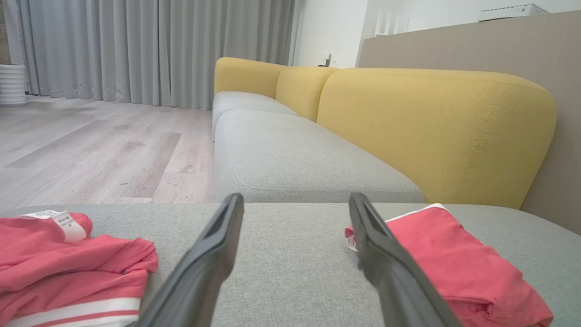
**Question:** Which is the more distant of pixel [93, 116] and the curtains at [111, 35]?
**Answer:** The curtains at [111, 35], I'd say.

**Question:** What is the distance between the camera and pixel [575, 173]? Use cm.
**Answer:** Its depth is about 68.2 centimetres.

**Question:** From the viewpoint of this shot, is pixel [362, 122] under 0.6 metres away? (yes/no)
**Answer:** No.

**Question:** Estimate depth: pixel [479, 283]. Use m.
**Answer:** Around 0.237 metres.

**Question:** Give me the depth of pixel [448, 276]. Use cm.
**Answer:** I'd estimate 25.2 centimetres.

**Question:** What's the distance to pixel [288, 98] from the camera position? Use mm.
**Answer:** 2291 millimetres.

